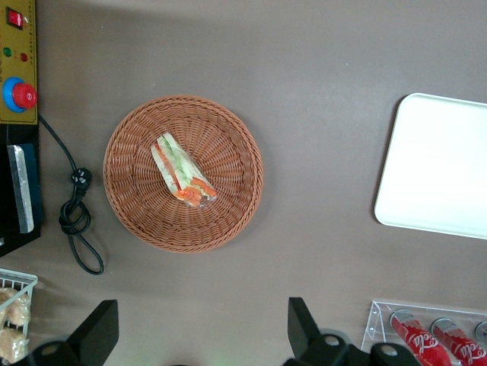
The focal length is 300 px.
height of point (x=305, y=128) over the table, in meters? 0.000
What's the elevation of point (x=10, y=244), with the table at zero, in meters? 0.102
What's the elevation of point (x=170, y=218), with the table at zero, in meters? 0.015
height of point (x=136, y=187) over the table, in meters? 0.015
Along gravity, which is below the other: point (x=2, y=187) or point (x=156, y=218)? point (x=156, y=218)
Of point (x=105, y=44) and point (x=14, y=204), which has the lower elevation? point (x=105, y=44)
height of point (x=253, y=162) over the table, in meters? 0.055
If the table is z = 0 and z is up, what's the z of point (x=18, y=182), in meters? 0.107
